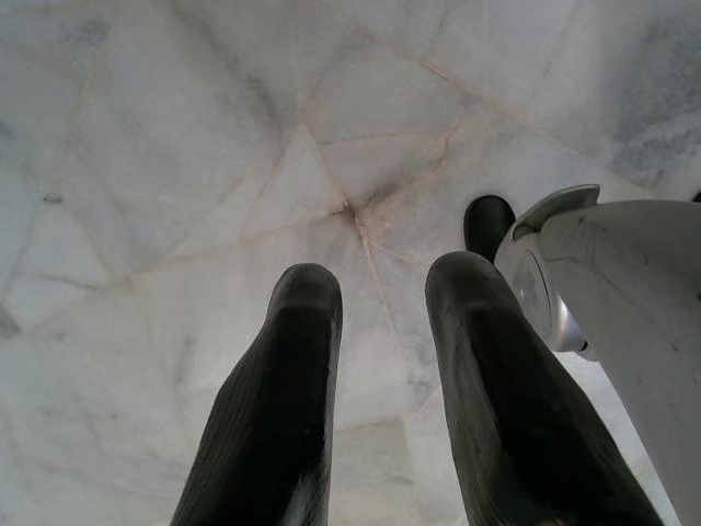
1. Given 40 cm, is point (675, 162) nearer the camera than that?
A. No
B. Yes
A.
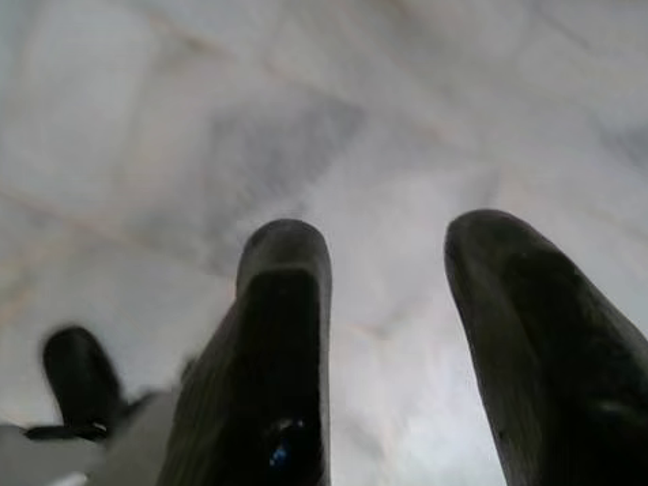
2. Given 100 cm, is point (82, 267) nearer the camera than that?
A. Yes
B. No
A.
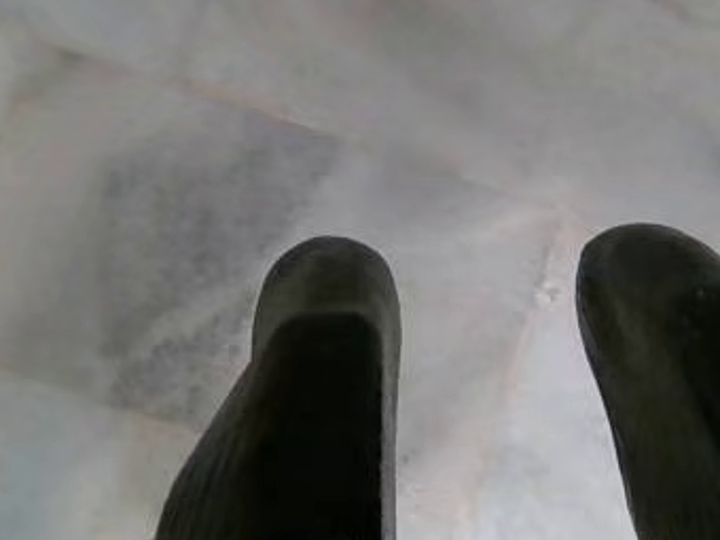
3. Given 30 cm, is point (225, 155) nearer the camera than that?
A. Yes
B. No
B.
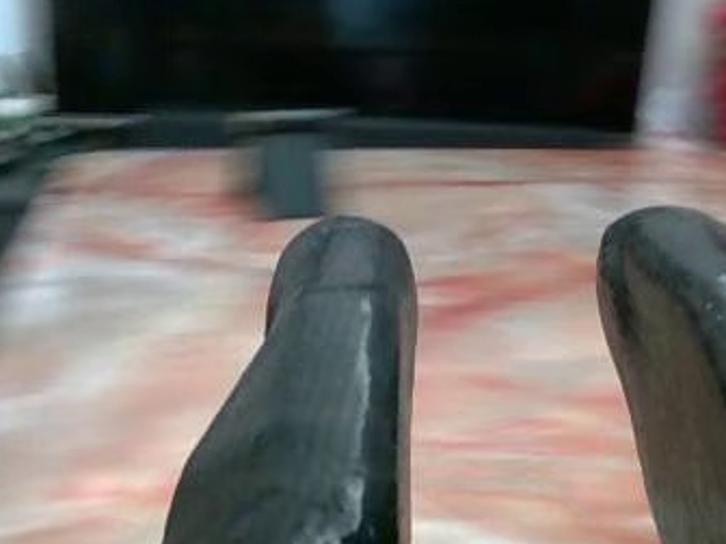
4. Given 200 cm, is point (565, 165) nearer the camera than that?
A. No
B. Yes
B.
